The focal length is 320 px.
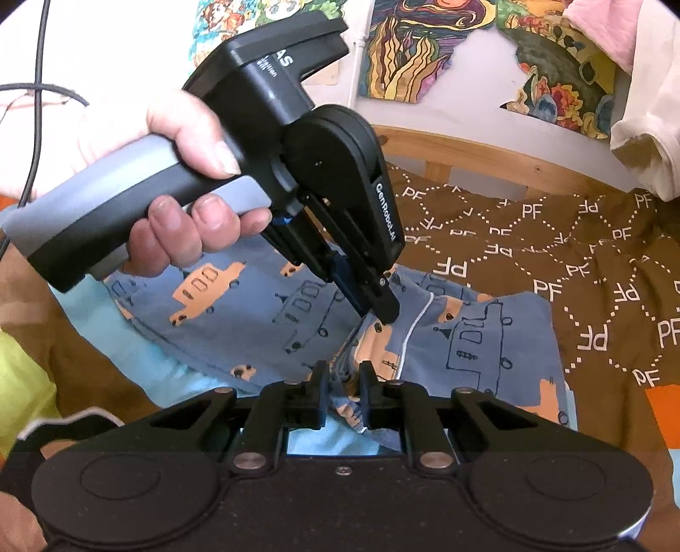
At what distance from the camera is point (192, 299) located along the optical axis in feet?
0.86

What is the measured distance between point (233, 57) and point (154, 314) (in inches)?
8.57

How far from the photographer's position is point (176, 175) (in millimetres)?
108

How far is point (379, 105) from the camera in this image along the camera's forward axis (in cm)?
56.2

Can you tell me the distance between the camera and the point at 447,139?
485 millimetres

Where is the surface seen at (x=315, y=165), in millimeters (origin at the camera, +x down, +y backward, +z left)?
(-54, -128, 12)

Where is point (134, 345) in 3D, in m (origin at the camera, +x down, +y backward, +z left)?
(0.041, -0.206, 0.164)

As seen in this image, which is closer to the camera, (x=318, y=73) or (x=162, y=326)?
(x=162, y=326)

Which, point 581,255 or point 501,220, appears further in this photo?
point 501,220

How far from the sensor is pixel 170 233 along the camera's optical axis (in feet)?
0.35

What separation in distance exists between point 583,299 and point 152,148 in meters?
0.35

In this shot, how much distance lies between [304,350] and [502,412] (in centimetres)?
17.3

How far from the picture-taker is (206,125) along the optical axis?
0.334 feet

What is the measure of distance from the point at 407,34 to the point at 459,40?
0.348ft

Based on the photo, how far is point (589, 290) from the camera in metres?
0.25

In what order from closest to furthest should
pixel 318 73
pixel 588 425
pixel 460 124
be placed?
1. pixel 588 425
2. pixel 460 124
3. pixel 318 73

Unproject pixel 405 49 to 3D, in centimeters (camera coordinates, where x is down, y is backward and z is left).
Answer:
(-48.9, -49.0, -12.3)

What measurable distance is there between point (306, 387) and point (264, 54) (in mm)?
127

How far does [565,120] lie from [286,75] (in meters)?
0.60

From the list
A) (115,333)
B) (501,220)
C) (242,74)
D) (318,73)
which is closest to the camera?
(242,74)

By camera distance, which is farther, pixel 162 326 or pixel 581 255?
pixel 581 255

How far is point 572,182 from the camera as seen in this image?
41.7 cm

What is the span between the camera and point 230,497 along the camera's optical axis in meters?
0.04
